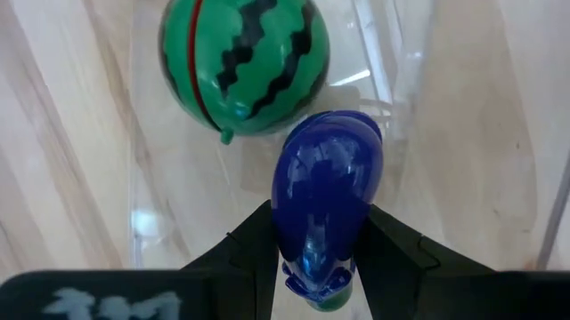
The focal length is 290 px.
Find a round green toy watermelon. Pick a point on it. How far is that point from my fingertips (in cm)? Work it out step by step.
Where the fingertips would meet: pixel (314, 210), depth ≈ 10.9 cm
Round green toy watermelon: pixel (244, 50), depth ≈ 8.7 cm
Forward = object depth - fingertip depth = 8.7 - 10.9 = -2.2 cm
Right of the fingertips ≈ -2.3 cm
Down from the fingertips ≈ -5.2 cm
Distance = √(forward² + right² + down²) = √((-2.2)² + (-2.3)² + (-5.2)²) = 6.1 cm
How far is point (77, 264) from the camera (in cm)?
18.0
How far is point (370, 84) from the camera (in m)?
0.139
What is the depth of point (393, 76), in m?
0.137
